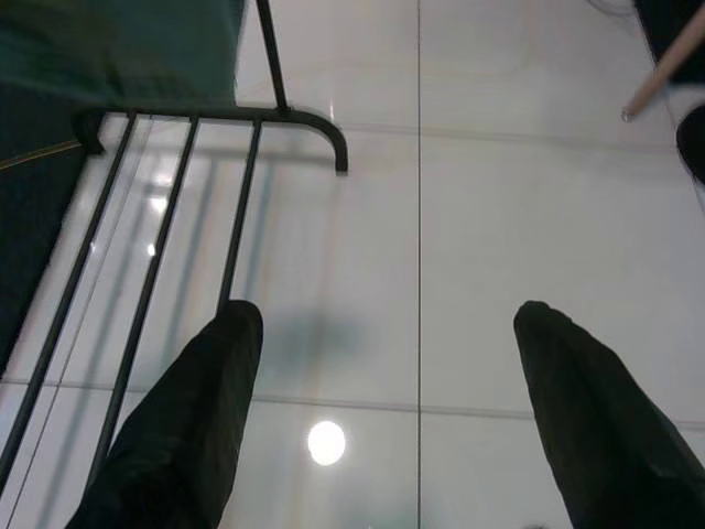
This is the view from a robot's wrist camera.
* **the spot at (409, 20) rearward offset from the spot at (530, 368):** 94.0 cm
* **the spot at (590, 138) rearward offset from the spot at (338, 429):** 24.8 cm
* **the spot at (117, 277) rearward offset from the spot at (578, 400):** 64.8 cm
* **range to the spot at (89, 363):** 64.6 cm
